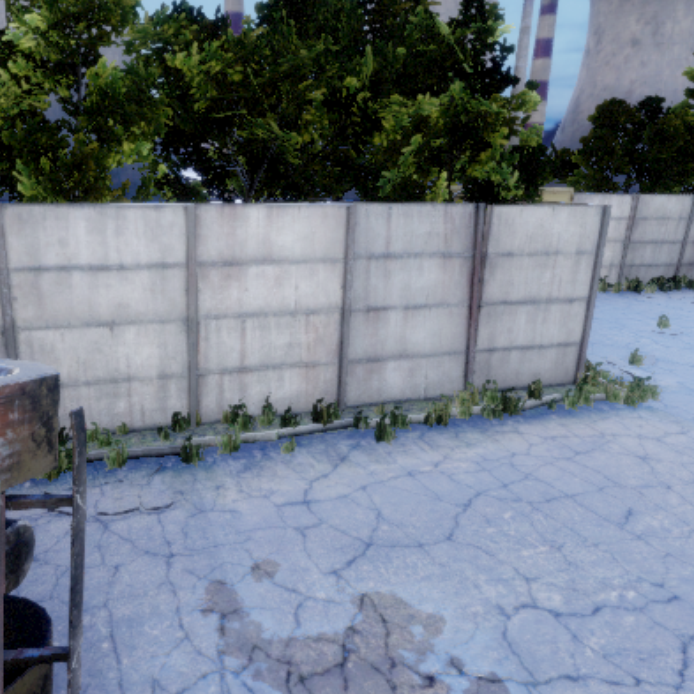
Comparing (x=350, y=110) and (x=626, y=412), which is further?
(x=350, y=110)

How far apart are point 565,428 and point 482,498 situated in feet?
10.8

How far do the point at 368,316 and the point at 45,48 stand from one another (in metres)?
7.17

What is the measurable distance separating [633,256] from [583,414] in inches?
622

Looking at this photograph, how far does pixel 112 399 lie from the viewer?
345 inches

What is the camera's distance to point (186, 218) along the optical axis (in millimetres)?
8411

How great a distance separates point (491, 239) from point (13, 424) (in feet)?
30.7

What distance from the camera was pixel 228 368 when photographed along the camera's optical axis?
374 inches

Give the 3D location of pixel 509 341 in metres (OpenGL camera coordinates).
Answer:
(3.15, 0.13, -11.91)

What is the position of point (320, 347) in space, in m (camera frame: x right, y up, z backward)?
(-0.52, 0.01, -10.14)

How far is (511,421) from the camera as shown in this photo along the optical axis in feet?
35.4

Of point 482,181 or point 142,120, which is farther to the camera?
point 482,181

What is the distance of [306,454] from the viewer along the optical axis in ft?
29.2

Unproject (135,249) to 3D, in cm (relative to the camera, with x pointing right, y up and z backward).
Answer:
(-325, 149, -822)

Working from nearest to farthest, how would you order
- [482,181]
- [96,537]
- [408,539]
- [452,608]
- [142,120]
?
[452,608] < [96,537] < [408,539] < [142,120] < [482,181]

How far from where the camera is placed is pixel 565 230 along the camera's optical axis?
1169 centimetres

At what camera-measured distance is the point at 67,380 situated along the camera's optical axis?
8.37m

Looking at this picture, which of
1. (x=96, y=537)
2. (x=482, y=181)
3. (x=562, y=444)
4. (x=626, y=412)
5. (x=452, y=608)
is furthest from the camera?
(x=482, y=181)

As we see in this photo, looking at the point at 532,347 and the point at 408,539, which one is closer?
the point at 408,539

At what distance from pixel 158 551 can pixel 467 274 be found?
7.58 m

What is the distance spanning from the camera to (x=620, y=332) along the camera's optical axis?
17.6 metres

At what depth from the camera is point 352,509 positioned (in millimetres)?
7565

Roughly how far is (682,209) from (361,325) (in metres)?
20.2
